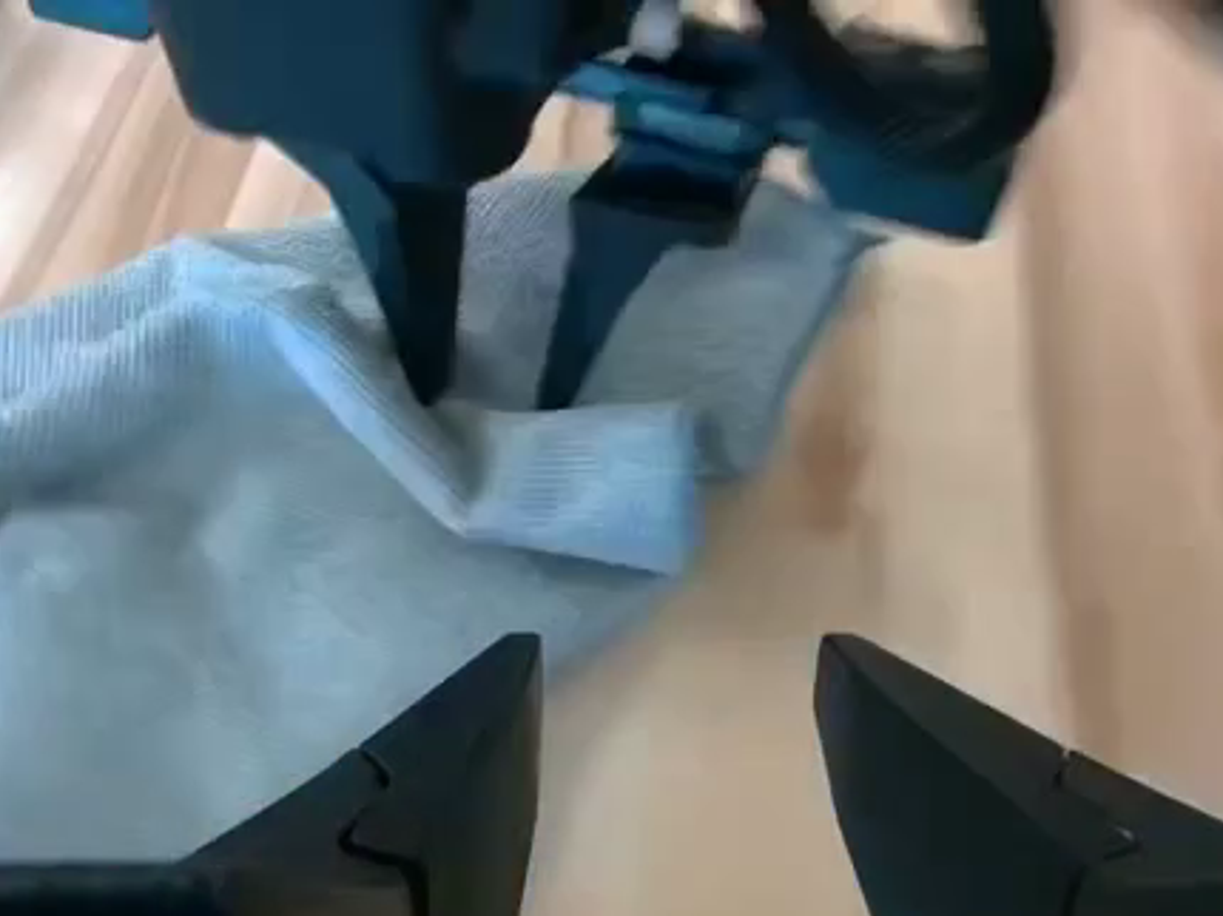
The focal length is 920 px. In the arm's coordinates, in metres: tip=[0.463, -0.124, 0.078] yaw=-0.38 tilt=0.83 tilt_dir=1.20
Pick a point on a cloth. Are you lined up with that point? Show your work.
Cloth: at (220, 615)
Where the gripper would land if lowered vertically: (669, 817)
Offset right in the image ≈ -0.098 m
Offset up in the image ≈ 0.041 m
Image right, in the arm's axes = (cos(yaw), sin(yaw)) = (cos(-0.38), sin(-0.38)) = (0.929, -0.371)
Image up, in the arm's axes = (-sin(yaw), cos(yaw)) = (0.371, 0.929)
Move = offset right * image right + offset up * image up = -0.098 * (0.929, -0.371) + 0.041 * (0.371, 0.929) = (-0.076, 0.074) m
Goal = tip + move = (0.463, -0.124) + (-0.076, 0.074) = (0.387, -0.050) m
Length of the move = sqrt((-0.076)^2 + 0.074^2) = 0.106 m
Lined up (within 0.02 m)? 0.106 >= 0.02, so no
